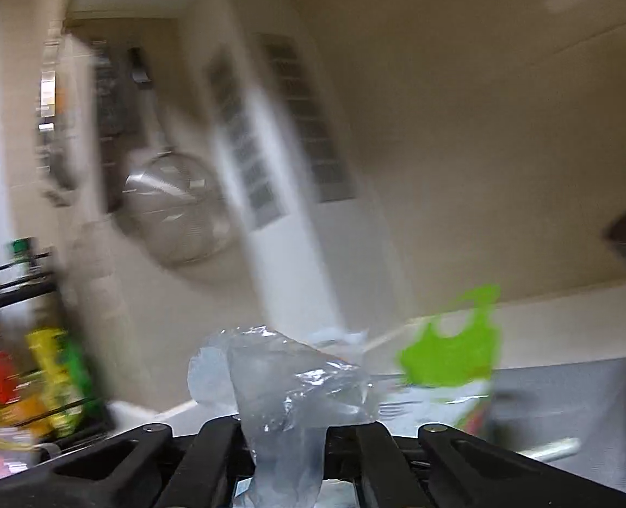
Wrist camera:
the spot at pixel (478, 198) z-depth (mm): 493
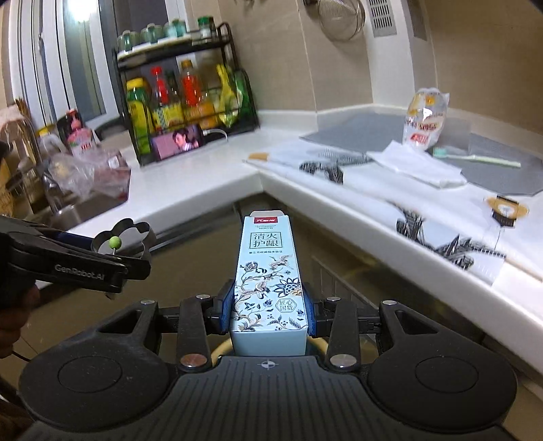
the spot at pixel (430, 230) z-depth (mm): 185
